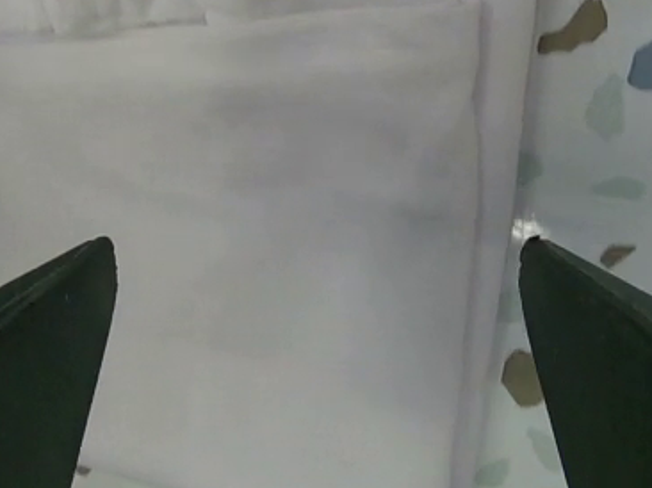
How far away along the pointing direction is the white cloth seen at (275, 170) from the gripper fingertips in inches? -> around 2.4 in
For alignment with the white cloth seen at (275, 170), would you move the gripper left or right? -> left
